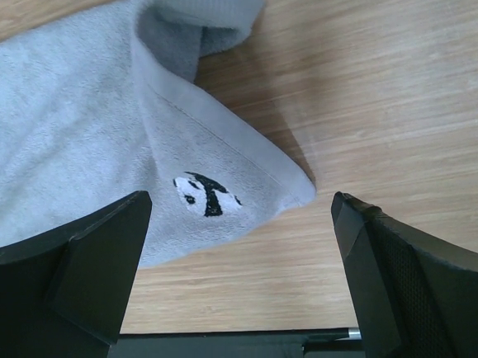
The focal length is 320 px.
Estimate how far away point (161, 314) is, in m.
0.314
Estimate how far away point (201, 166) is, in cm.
19.1
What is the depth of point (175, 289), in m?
0.294
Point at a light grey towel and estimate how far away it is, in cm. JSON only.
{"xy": [97, 116], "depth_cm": 23.4}
